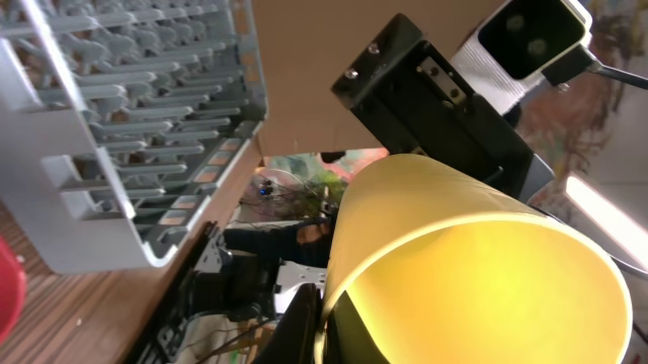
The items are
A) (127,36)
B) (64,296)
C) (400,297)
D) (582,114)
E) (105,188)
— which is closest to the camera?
(400,297)

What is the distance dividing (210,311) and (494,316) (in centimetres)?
46.7

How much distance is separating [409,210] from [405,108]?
0.151 m

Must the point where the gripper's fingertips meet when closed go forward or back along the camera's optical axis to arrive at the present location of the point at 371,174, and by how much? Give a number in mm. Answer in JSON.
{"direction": "forward", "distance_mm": 44}

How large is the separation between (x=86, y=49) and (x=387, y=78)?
0.325m

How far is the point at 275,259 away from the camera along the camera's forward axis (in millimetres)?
498

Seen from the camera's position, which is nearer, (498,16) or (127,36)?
(498,16)

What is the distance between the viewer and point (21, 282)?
0.875ft

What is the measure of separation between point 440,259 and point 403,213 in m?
0.076

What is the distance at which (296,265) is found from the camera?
1.600 ft

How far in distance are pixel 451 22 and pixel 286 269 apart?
679 mm

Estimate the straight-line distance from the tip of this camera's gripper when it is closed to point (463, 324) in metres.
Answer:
0.063

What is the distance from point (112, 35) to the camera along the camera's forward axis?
37.9 cm

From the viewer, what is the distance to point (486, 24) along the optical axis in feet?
0.603

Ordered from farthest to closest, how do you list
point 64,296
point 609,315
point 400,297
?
point 64,296 → point 400,297 → point 609,315

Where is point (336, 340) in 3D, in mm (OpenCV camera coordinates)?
(2, 30, 62)

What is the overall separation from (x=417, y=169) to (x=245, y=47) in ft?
2.052

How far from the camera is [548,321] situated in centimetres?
10.1

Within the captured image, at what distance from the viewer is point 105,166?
248 mm

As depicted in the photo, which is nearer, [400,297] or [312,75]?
[400,297]

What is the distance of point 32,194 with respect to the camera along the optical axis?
260 mm

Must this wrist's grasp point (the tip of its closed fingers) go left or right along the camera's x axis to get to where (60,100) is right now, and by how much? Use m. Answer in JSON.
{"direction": "left", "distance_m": 0.182}

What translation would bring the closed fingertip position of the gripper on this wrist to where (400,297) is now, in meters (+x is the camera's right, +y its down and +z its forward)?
(0.033, 0.015, 0.045)

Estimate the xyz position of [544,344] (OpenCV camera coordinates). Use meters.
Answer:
(0.067, 0.050, 0.100)

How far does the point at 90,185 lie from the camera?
0.843ft

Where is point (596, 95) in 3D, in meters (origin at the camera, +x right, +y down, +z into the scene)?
(1.763, -0.570, 2.112)

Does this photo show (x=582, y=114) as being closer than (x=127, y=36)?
No
